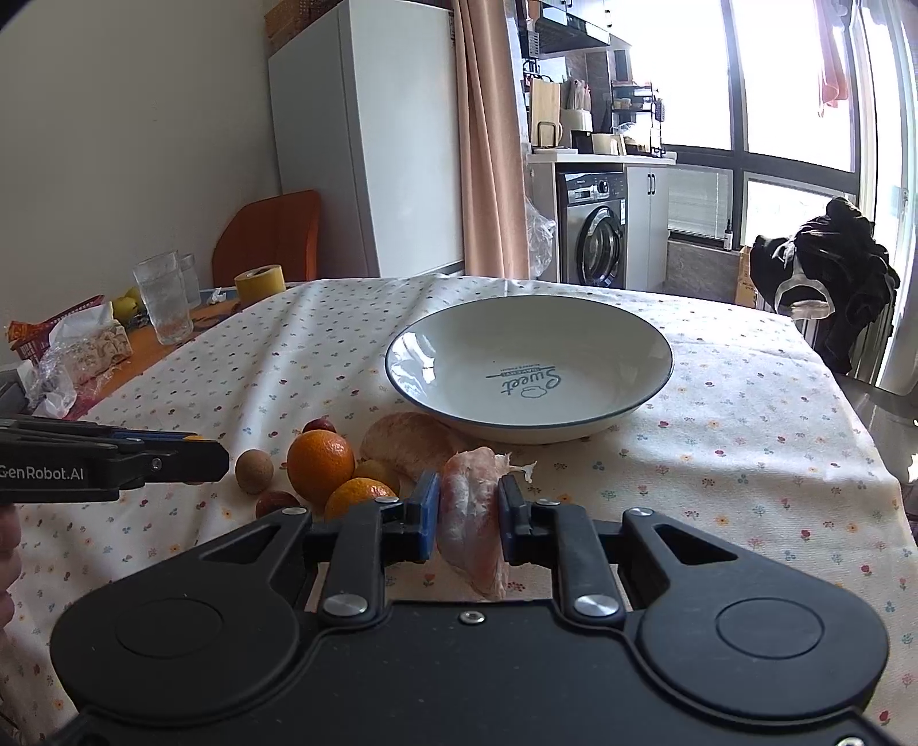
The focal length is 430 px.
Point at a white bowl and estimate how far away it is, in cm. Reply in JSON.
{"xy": [514, 369], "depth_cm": 34.6}
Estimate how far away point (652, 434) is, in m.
0.263
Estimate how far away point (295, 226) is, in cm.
114.3
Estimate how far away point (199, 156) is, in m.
1.067
